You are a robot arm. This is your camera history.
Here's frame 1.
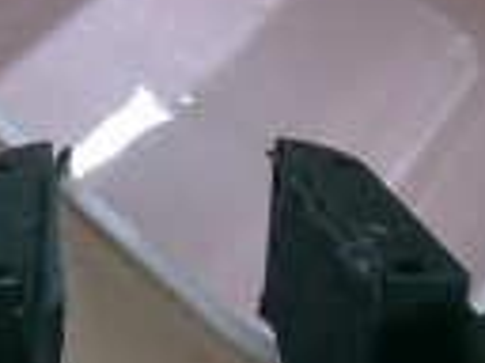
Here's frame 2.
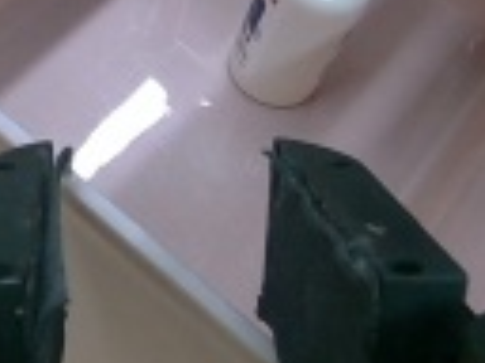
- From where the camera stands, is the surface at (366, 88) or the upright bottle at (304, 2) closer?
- The upright bottle at (304, 2).
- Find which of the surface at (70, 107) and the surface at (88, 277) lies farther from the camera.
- The farther one is the surface at (70, 107).
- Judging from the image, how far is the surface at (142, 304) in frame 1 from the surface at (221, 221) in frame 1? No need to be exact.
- Straight line: 6 inches.
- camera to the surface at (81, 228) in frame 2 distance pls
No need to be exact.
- 4 inches.
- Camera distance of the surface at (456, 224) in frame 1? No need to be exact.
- Roughly 11 inches from the viewpoint.
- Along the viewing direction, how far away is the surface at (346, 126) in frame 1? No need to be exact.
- Its depth is about 11 inches.
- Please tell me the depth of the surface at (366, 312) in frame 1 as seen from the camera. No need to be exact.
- Approximately 3 inches.
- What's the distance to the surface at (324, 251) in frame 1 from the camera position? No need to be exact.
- Close to 3 inches.
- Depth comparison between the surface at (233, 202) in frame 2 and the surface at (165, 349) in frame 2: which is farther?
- That's the surface at (233, 202) in frame 2.
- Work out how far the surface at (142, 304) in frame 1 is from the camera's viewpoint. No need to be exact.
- I'd estimate 4 inches.
